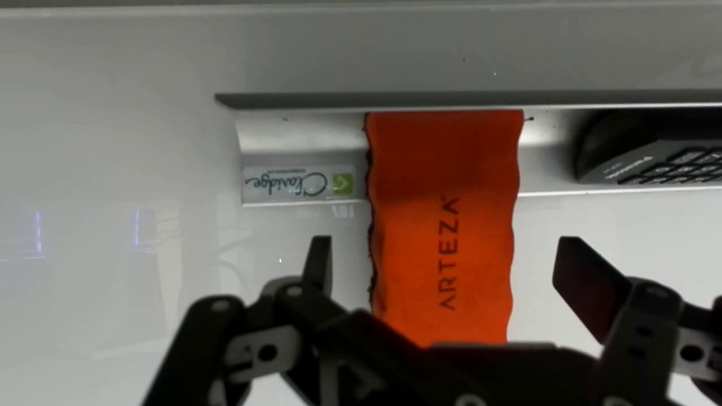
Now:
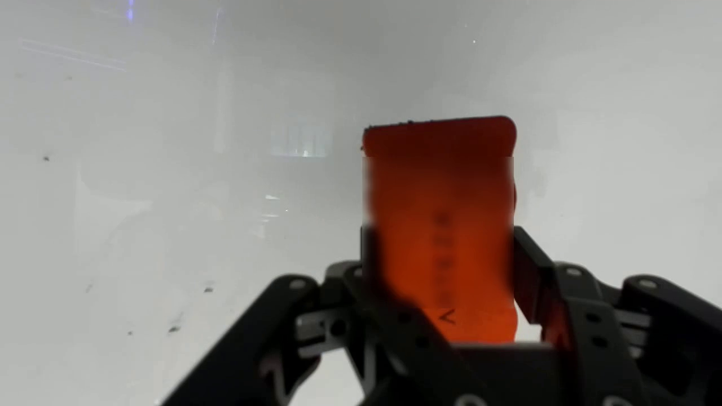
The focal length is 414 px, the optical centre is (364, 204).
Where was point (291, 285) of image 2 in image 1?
on the gripper
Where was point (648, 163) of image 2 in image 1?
out of view
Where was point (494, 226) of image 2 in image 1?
moved
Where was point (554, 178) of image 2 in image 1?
out of view
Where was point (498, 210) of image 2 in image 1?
moved
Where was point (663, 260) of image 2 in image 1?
out of view
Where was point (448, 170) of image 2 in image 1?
moved
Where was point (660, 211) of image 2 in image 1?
out of view
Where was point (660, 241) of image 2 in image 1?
out of view
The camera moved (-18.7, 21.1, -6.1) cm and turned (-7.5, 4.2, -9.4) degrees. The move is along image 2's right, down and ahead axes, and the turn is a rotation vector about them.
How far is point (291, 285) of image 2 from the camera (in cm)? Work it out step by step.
Match in image 1: it moves with the camera, so can't triangulate
Depth by eye ~ 11.5 cm
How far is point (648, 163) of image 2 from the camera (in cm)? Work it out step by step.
Match in image 1: out of view, so can't triangulate
Depth by eye ~ 33.7 cm
